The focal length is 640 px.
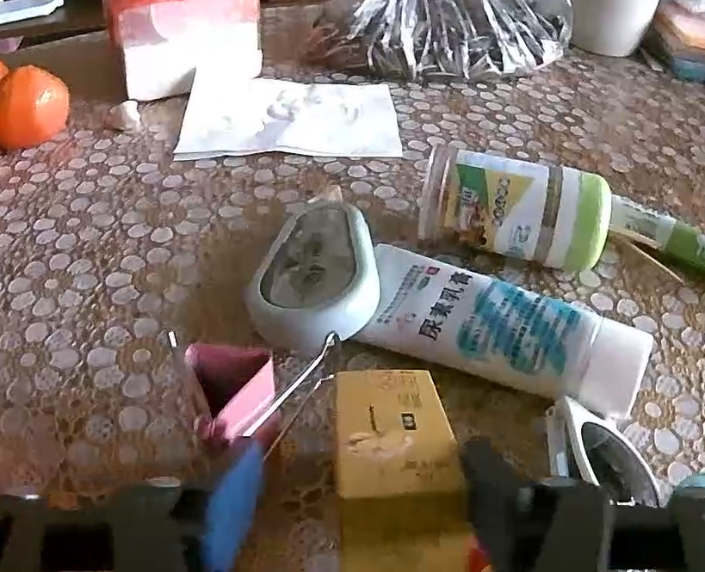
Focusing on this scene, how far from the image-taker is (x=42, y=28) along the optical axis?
56.83 inches

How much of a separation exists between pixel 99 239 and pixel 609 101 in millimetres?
348

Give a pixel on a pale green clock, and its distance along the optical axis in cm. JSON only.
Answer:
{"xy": [311, 274], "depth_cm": 24.7}

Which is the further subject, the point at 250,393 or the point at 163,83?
the point at 163,83

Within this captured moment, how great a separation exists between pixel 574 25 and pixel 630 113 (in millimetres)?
121

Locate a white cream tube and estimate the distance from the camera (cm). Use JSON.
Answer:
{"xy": [504, 326], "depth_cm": 22.3}

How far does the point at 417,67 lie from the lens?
0.421 metres

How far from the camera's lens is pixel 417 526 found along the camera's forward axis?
13.9 centimetres

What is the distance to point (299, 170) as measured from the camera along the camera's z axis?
13.35 inches

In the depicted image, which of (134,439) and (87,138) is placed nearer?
(134,439)

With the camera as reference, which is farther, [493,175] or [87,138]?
[87,138]

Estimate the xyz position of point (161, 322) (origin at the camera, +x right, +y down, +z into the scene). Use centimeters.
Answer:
(-7.7, 1.5, 25.4)

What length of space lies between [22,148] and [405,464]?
12.70 inches

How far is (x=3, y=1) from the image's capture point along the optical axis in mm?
1462

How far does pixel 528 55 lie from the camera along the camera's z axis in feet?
1.419

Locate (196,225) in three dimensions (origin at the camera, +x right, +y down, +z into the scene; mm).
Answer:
(-75, -29, 302)

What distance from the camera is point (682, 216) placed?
0.324 metres

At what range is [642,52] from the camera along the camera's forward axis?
0.504 meters

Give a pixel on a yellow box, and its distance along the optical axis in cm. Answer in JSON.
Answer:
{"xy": [397, 472], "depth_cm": 14.6}

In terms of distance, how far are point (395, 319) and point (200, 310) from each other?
0.081 meters
